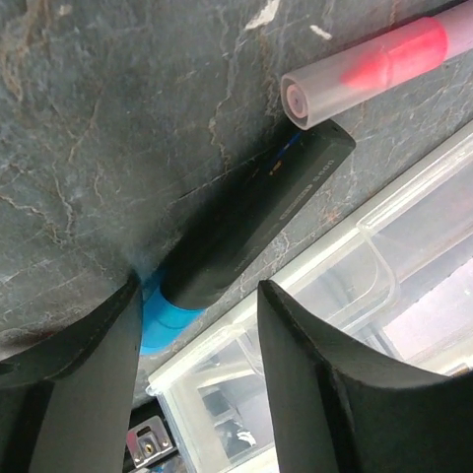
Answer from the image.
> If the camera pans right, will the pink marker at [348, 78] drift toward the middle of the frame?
yes
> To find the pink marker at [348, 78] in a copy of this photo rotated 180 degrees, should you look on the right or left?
left
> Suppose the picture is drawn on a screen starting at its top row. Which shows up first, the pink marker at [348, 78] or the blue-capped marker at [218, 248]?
the pink marker
